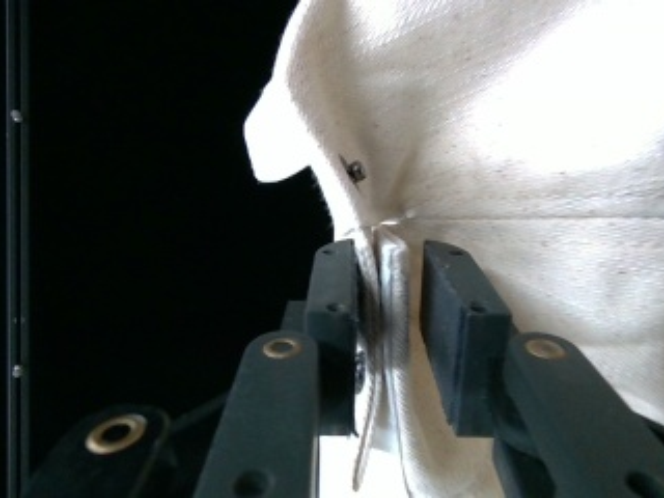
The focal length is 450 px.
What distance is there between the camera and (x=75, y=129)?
3.322 ft

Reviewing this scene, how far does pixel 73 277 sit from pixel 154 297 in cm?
17.7

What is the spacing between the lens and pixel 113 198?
105.3 centimetres

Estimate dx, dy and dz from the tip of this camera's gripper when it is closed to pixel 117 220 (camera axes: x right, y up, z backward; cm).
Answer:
(-50.9, 7.1, -94.8)

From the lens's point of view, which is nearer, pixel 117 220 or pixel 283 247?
pixel 117 220

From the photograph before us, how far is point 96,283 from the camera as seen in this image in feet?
3.429

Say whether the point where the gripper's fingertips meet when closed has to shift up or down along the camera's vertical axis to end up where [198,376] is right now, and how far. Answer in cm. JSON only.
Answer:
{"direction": "down", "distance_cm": 32.0}

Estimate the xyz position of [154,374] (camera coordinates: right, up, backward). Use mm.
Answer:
(-432, -307, -1116)

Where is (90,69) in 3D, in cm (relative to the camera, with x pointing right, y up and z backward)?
(-53.8, 40.0, -102.1)

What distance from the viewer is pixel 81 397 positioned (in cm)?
104.5

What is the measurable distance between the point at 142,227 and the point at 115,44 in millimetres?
420

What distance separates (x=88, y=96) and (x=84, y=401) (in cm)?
69.0

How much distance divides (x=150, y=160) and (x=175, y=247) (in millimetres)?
215

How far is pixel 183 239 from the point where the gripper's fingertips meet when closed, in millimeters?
1087

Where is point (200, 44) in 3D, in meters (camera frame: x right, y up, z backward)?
(-0.327, 0.508, -1.131)

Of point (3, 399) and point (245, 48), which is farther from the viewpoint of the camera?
point (245, 48)

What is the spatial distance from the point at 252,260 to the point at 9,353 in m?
0.560

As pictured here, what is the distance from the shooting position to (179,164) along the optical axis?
1117 millimetres

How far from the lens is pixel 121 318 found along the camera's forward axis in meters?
1.073

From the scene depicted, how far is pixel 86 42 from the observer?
3.330 ft

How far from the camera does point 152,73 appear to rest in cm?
108.1

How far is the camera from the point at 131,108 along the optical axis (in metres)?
1.063

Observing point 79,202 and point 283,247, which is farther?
point 283,247

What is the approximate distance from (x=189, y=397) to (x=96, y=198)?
0.537m
